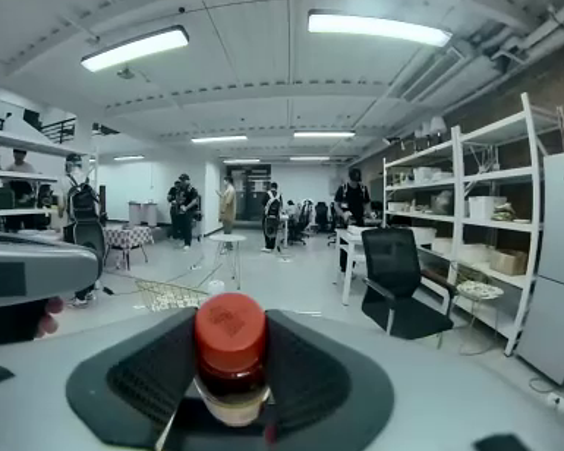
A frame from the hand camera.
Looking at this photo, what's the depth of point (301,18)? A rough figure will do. About 162 centimetres.
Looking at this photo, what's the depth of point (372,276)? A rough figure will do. Its depth is about 158 centimetres.
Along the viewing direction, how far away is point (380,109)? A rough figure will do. Somewhere near 375 centimetres.
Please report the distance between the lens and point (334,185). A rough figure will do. Approximately 540 centimetres.
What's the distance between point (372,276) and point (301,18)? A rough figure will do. That's roughly 233 centimetres.
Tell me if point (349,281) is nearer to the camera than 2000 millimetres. No.
